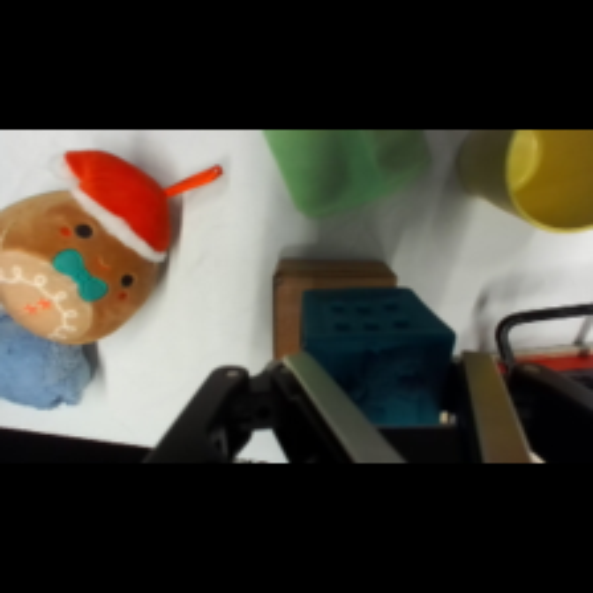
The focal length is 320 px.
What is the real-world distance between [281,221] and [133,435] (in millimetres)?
269

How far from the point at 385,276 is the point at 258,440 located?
0.216 meters

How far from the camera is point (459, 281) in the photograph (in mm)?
266

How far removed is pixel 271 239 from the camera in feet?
0.839

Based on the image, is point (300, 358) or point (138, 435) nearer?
point (300, 358)

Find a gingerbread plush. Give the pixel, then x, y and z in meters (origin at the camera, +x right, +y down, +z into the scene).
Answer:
(83, 258), at (-0.132, -0.026, 0.196)

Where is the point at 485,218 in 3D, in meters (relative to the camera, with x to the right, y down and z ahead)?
(0.145, -0.064, 0.247)

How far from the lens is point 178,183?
214mm

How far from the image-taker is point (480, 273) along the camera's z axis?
10.34 inches

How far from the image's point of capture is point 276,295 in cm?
22.7

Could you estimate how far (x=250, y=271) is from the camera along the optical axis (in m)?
0.266

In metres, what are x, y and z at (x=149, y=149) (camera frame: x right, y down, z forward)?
(-0.109, -0.111, 0.235)

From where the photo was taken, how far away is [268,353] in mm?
292

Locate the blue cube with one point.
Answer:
(371,348)

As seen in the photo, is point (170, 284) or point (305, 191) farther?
point (170, 284)

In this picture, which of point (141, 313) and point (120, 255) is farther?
point (141, 313)

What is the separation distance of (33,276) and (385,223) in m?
0.238

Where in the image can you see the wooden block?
[329,281]

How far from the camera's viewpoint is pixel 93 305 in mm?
207

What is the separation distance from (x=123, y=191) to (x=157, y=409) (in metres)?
0.215
